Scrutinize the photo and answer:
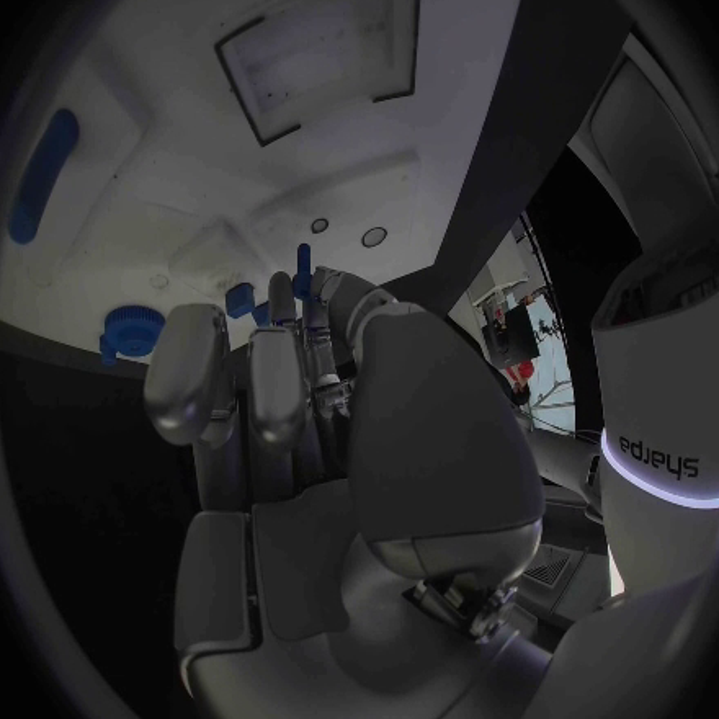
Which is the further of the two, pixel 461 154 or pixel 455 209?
pixel 455 209

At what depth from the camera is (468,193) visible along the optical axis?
162 mm

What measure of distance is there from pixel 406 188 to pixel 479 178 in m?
0.077

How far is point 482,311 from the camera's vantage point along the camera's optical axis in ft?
5.656

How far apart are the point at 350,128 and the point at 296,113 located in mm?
39

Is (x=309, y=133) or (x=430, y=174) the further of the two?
(x=430, y=174)

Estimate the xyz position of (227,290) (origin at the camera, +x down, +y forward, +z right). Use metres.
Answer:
(-0.046, 0.162, -0.111)

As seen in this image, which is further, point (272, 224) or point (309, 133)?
point (272, 224)

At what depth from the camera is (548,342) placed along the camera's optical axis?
2688 millimetres

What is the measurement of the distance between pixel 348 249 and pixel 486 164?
131mm

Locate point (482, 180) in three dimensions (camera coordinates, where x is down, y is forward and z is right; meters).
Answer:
(-0.125, 0.149, 0.108)

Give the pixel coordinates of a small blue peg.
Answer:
(303, 265)

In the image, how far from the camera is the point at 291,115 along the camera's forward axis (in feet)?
0.203

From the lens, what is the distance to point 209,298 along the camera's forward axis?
16.3cm

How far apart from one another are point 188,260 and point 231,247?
33mm

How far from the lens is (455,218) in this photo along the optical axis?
192 mm

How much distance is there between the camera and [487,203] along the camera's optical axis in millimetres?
182

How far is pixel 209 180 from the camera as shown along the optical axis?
85 mm
